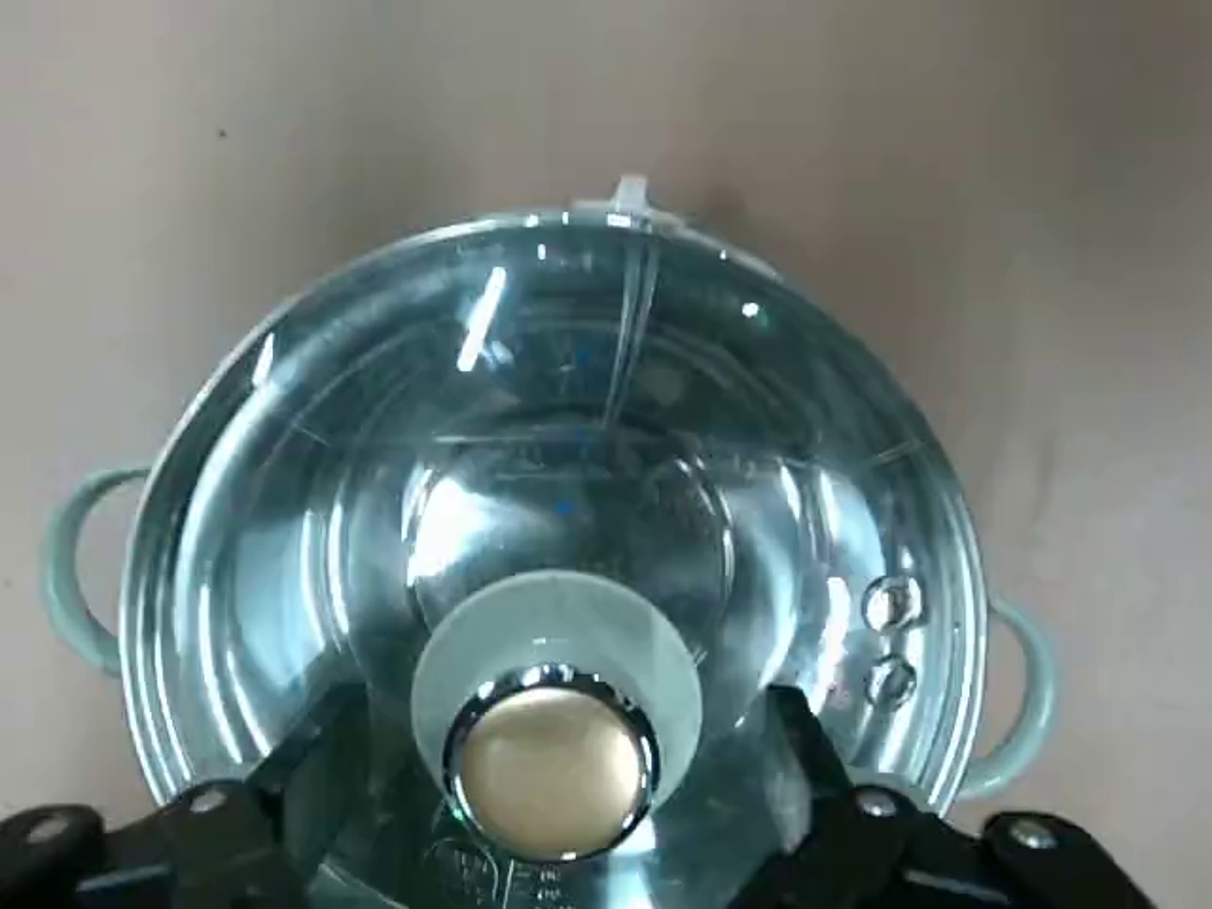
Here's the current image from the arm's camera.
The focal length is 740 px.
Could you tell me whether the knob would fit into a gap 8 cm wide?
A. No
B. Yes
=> B
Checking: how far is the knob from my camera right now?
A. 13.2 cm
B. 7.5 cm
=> A
